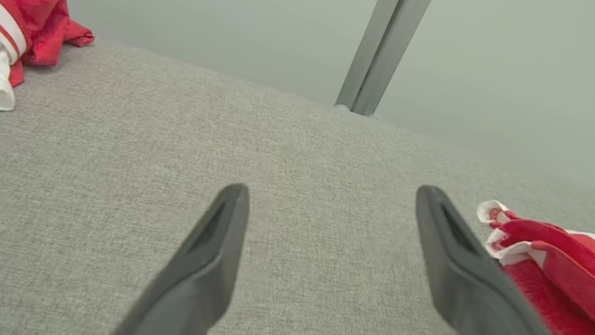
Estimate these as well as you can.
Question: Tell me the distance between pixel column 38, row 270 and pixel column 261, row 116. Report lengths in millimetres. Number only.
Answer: 207

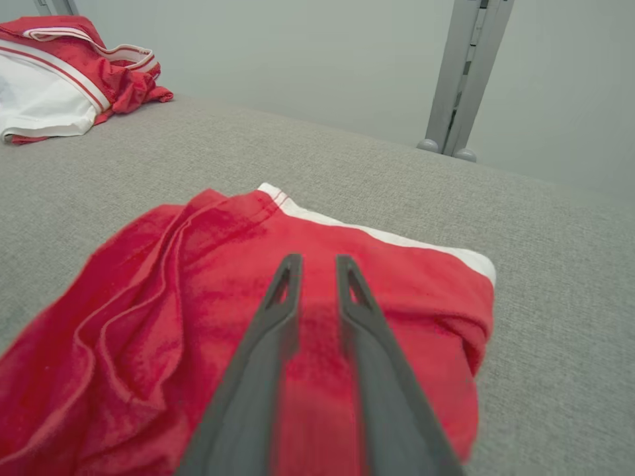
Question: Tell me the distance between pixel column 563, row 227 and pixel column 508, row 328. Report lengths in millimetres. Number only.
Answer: 121

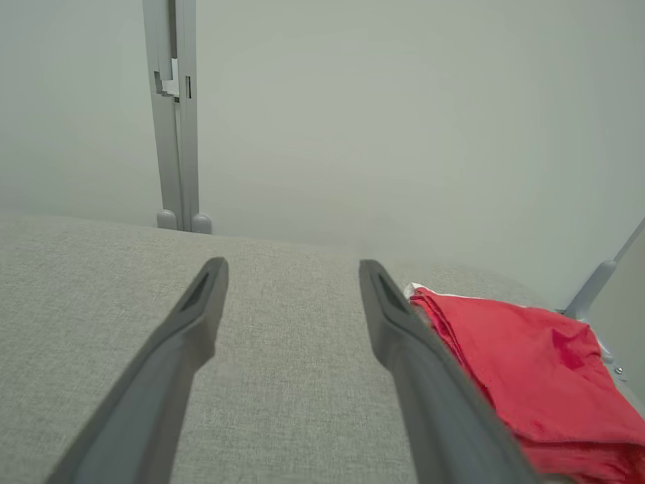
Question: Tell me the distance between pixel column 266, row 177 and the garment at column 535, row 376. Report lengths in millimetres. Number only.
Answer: 531

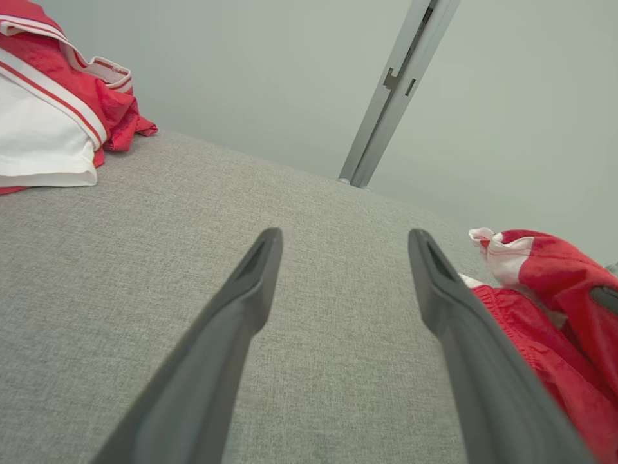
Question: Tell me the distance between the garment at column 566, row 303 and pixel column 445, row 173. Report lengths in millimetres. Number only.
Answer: 605

